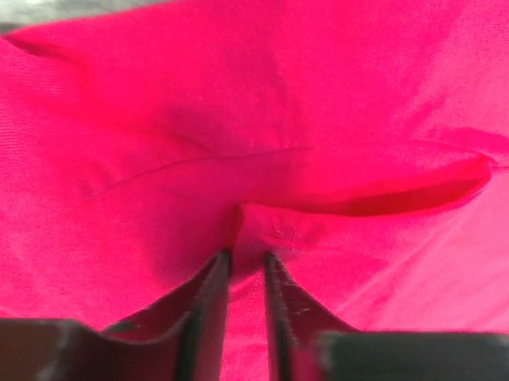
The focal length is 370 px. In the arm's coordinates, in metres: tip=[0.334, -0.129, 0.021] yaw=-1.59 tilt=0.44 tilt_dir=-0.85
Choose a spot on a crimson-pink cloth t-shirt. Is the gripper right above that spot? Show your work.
Crimson-pink cloth t-shirt: pixel (262, 131)
Going straight down, the gripper lands at: (244, 254)
Gap right in the picture ≈ 0.008 m
Gap up in the picture ≈ 0.053 m
Picture right, in the arm's axes = (cos(yaw), sin(yaw)) = (cos(-1.59), sin(-1.59)) = (-0.019, -1.000)
Picture up, in the arm's axes = (-sin(yaw), cos(yaw)) = (1.000, -0.019)
Move = gap right × picture right + gap up × picture up = 0.008 × (-0.019, -1.000) + 0.053 × (1.000, -0.019) = (0.053, -0.009) m
Target = tip + move = (0.334, -0.129) + (0.053, -0.009) = (0.387, -0.138) m
Length of the move = √(0.053² + (-0.009)²) = 0.054 m
Lined up (within 0.02 m)? 0.054 ≥ 0.02, so no
